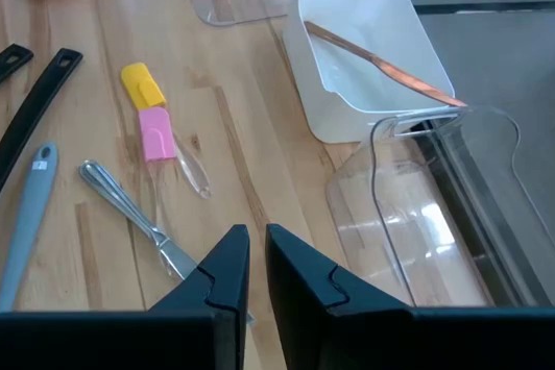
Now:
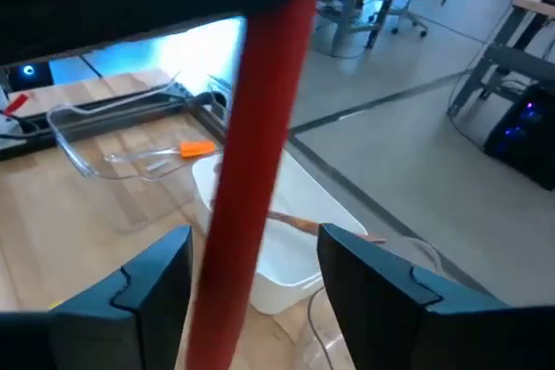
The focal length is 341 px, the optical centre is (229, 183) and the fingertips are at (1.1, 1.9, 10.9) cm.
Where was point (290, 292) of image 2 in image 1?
[360, 122]
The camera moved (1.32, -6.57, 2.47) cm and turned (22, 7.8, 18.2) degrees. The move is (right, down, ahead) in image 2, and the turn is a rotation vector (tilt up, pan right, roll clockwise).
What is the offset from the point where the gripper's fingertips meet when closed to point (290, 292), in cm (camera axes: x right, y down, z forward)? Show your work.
Same point in image 1: (360, 122)
Lens distortion: small
Corrected for the turn = (360, 122) rotated by (-22, -7.8, -18.2) degrees = (304, 223)
Shift in y = 223 - 292 = -69 px
Pixels from centre = 223 - 183 = 40 px
Depth = (focal length * move down - pixels from centre * move ahead) / shift = (341 * (-6.57) - 40 * 2.47) / (-69) = (-2240.37 - 98.8) / (-69) = -2339.17 / (-69) = 33.9 cm
Right of the camera: about 6.2 cm
Down from the camera: about 10.9 cm
Offset = (right, down, depth) - fingertips = (6.2, 10.9, 33.9) - (1.1, 1.9, 10.9) = (5.1, 9.0, 23.0) cm
Is that point where the fingertips would close? no
